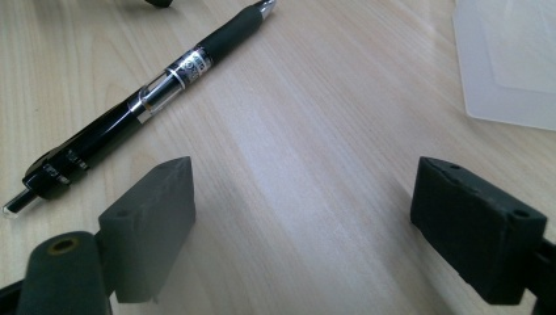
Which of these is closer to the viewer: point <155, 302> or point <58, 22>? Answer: Point <155, 302>.
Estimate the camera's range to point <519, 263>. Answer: 2.4 inches.
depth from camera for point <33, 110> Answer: 4.9 inches.
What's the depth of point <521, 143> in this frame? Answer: 4.6 inches.
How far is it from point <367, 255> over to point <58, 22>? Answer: 7.6 inches.
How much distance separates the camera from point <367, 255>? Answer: 3.8 inches.
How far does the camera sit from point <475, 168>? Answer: 4.4 inches.
